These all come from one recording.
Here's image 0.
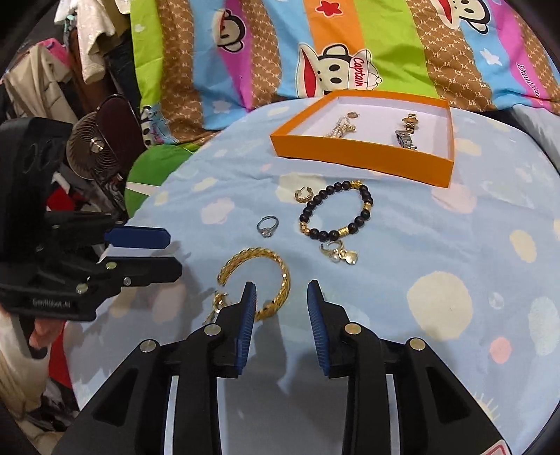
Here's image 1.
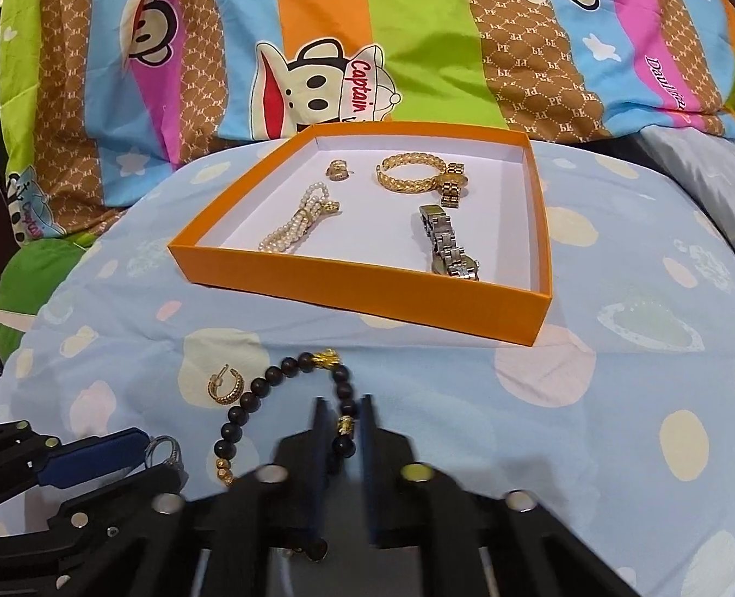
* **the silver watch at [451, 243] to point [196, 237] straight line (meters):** 0.158
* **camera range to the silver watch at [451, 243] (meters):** 0.174
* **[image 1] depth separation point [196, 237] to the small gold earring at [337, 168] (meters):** 0.077
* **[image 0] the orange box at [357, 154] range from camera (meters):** 0.194
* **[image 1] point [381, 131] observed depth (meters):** 0.289
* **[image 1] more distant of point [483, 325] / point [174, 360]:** point [174, 360]
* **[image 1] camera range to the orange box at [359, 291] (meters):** 0.149
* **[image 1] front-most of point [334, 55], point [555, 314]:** point [555, 314]
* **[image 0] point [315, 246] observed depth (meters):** 0.161
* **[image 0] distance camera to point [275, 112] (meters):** 0.400
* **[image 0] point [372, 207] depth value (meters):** 0.166
